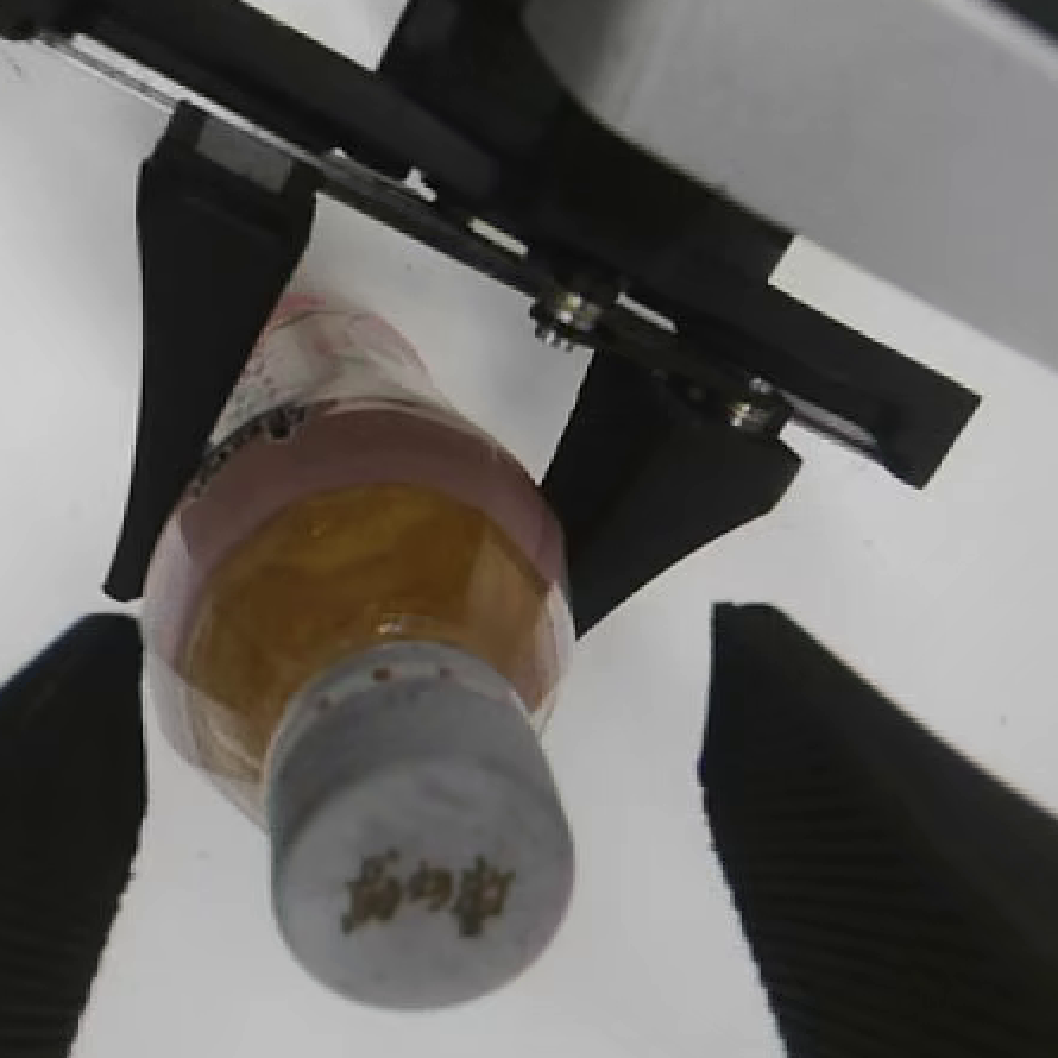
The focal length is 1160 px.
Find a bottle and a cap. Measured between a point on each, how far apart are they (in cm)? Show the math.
Bottle: pixel (357, 621), depth ≈ 12.8 cm
Cap: pixel (422, 840), depth ≈ 10.0 cm
Difference in the image plane ≈ 1.7 cm
Depth difference = 12.8 − 10.0 = 2.8 cm
Total distance = √(difference in the image plane² + depth difference²) = √(1.7² + 2.8²) = 3.3 cm
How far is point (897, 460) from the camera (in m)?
0.185
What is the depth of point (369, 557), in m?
0.133
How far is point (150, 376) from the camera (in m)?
0.157
